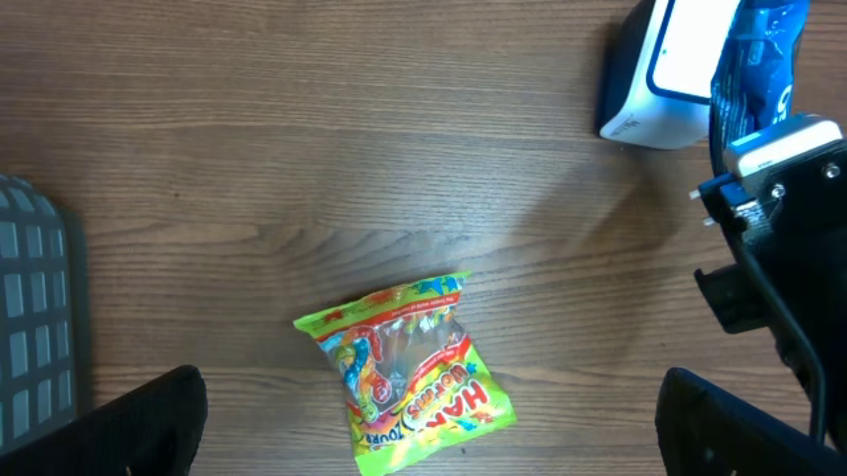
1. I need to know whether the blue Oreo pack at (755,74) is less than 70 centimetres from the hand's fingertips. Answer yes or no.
yes
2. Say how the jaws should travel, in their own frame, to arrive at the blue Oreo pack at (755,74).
right by 7.8 inches, up by 1.9 inches and forward by 8.0 inches
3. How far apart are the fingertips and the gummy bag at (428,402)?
around 11.0 inches
